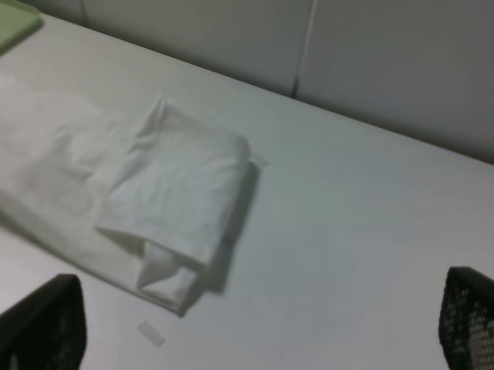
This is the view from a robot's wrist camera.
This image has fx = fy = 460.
Query: What planar move lines the claw up with the tape strip at [151, 333], no forward motion?
Result: 8.8 cm to the left, then 20.7 cm down.
Query: How far ahead of the fingertips is the tape strip at [151, 333], measured along the gripper's pointing direction?
Result: 24.0 cm.
